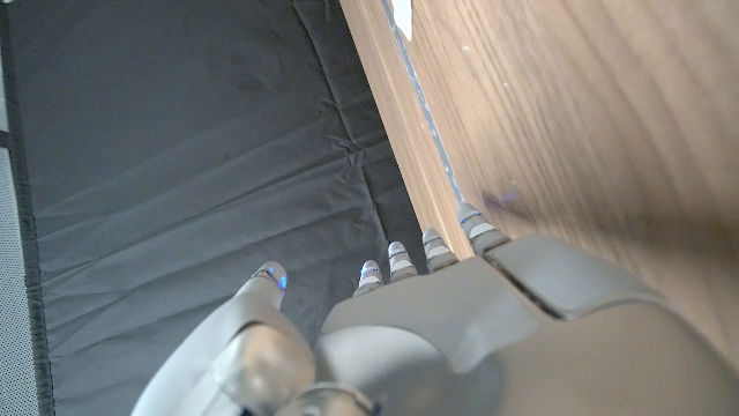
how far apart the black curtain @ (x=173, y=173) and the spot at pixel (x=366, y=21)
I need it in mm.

521 mm

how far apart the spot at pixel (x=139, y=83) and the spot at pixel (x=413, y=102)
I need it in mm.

720 mm

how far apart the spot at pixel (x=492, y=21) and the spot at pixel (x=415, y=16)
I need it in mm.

109 mm

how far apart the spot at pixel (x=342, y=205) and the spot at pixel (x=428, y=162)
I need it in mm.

285 mm

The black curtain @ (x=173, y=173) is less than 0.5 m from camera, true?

No.

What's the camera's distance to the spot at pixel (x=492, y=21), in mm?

131 mm, roughly.

